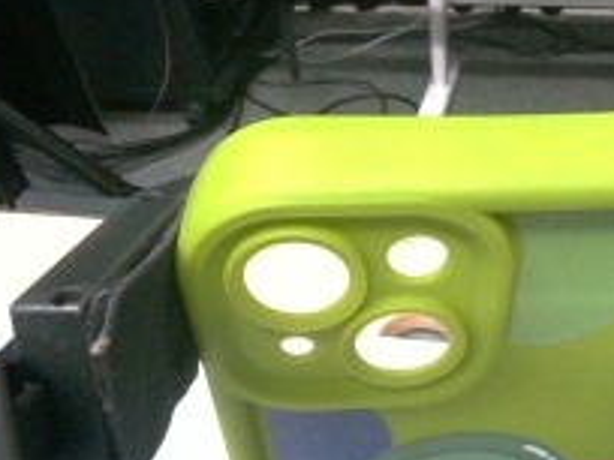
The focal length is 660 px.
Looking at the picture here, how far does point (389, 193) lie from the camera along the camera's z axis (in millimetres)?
69

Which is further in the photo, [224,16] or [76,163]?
[224,16]

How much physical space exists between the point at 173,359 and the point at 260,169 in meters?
0.026

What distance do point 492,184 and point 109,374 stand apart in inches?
1.72

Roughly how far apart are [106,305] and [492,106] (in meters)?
1.700

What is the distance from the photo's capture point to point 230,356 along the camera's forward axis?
0.085 meters

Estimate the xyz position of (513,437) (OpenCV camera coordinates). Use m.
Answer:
(0.030, 0.030, 0.094)

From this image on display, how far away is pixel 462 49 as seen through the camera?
6.201 ft

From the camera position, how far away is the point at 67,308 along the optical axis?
6.7 centimetres

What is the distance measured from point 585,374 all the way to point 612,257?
0.066ft

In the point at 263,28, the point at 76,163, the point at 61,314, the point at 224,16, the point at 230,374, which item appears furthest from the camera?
the point at 263,28

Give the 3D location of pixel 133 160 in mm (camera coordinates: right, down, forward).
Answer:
(-419, -174, 1679)

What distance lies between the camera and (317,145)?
0.075 m

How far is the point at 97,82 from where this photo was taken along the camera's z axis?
1.606 m

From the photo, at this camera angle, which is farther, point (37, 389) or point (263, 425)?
point (263, 425)

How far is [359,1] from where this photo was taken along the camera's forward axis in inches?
84.49

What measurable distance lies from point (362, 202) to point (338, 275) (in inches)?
0.41

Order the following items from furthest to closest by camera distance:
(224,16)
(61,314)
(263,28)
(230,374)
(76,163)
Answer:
(263,28) → (224,16) → (76,163) → (230,374) → (61,314)

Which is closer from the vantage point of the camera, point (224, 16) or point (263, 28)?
point (224, 16)

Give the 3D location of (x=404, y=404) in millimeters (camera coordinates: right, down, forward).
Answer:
(13, 23, 86)

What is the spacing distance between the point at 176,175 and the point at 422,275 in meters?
1.592

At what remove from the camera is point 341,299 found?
78 mm

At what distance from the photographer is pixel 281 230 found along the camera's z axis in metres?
0.074
